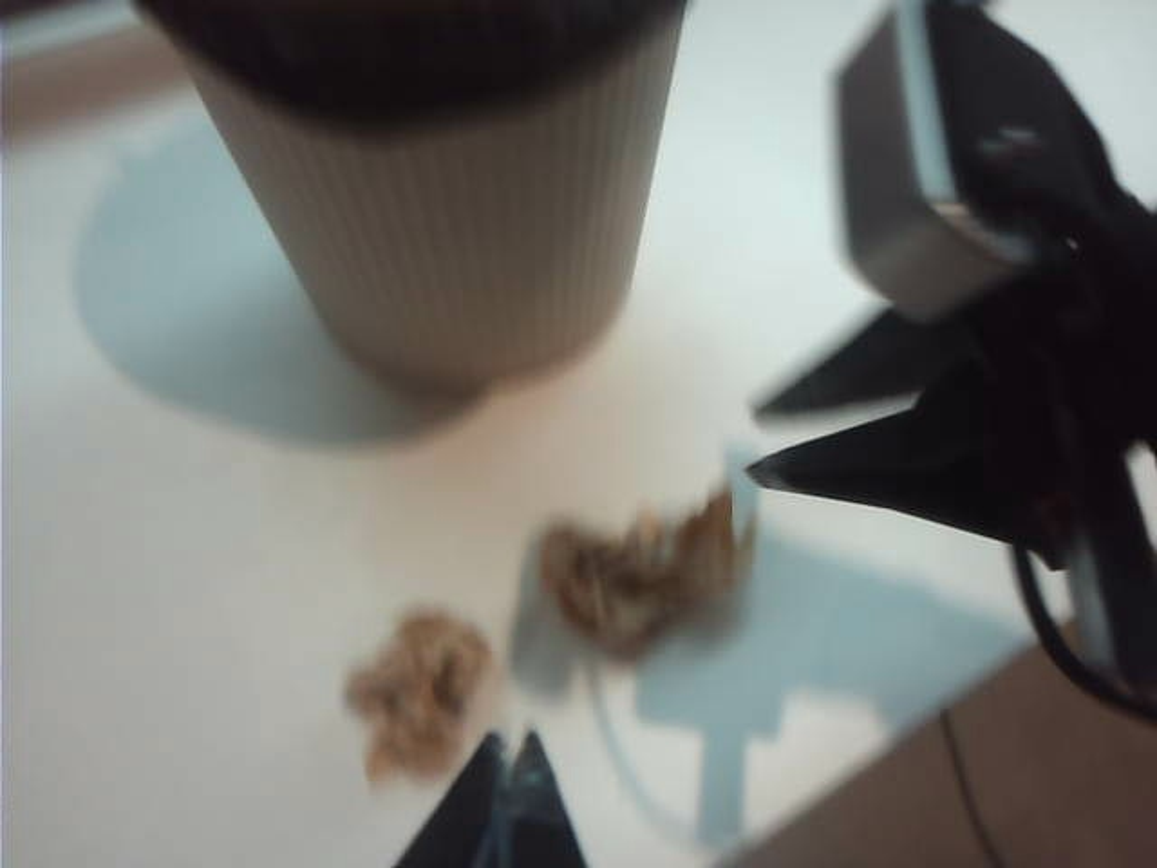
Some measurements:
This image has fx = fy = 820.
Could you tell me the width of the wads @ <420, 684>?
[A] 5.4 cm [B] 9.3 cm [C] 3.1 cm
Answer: [A] 5.4 cm
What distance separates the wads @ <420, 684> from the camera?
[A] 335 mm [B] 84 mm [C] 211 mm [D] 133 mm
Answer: [A] 335 mm
